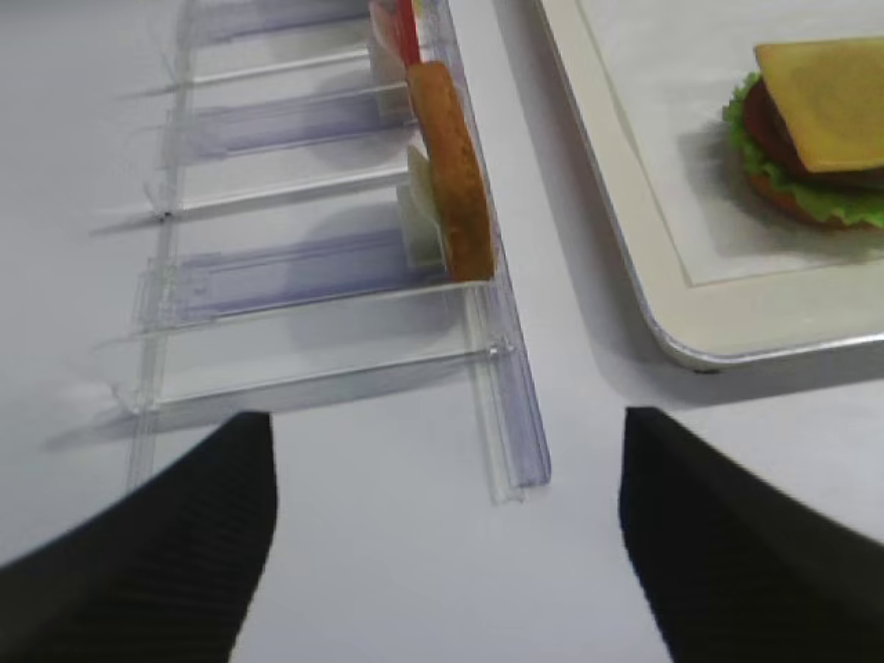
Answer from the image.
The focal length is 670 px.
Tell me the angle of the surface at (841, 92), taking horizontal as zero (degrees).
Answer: Around 2°.
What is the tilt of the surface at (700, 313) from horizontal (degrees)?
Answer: Around 14°.
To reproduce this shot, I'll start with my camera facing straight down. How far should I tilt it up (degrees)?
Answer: Around 30°.
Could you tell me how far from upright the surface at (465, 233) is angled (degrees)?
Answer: Around 9°.
